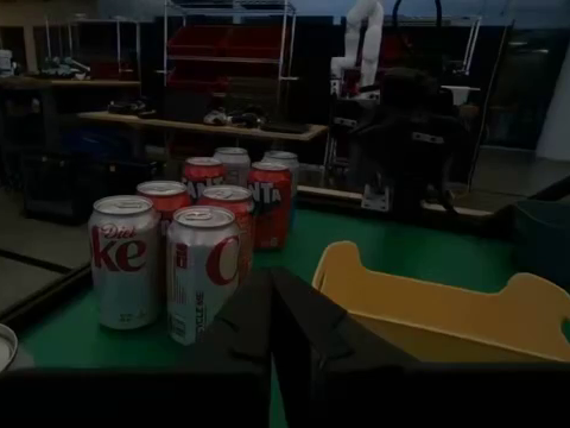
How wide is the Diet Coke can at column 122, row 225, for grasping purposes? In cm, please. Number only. 5.9
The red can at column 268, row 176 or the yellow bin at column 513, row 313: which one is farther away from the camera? red can
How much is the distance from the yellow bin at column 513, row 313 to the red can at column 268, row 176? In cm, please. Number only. 32.7
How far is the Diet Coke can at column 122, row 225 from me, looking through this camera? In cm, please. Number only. 34.0
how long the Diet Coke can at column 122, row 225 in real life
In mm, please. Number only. 127
